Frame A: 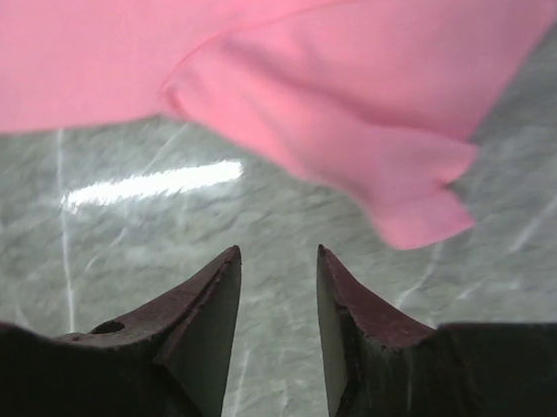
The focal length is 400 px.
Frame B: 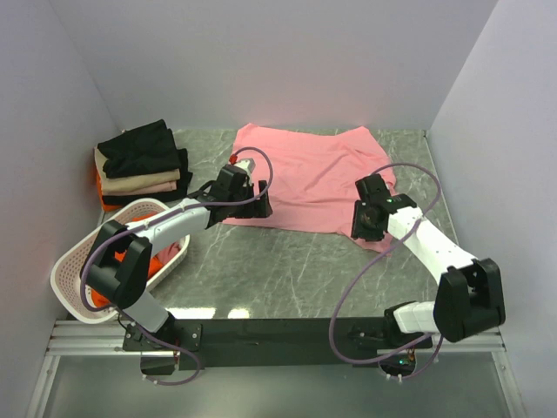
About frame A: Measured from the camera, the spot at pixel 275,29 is 192 mm away.
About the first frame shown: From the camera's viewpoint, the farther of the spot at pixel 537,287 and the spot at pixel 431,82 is the spot at pixel 537,287.
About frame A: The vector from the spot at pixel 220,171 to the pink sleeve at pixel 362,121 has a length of 84 mm.
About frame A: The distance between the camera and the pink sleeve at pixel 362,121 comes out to 207 mm.
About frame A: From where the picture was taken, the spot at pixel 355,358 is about 61 mm away.
